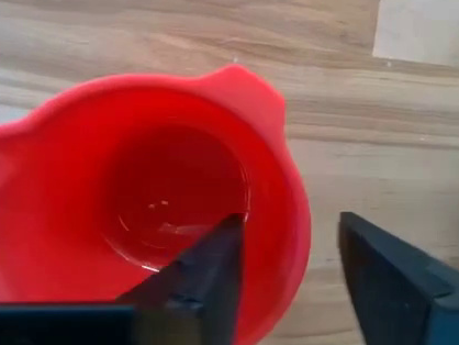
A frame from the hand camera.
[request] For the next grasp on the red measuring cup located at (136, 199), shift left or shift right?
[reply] left
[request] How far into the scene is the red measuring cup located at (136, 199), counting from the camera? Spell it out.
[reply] twelve centimetres
